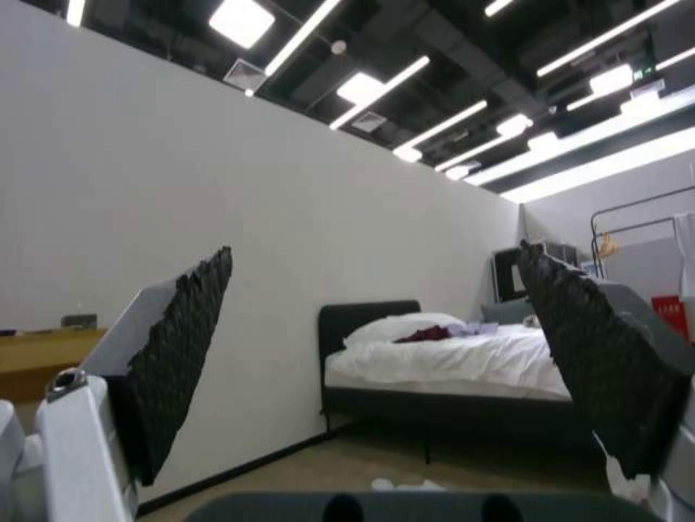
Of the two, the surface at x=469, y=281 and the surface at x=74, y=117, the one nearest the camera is the surface at x=74, y=117.
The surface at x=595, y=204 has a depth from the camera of 5.3 m.
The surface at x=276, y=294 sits 2.7 m from the camera.
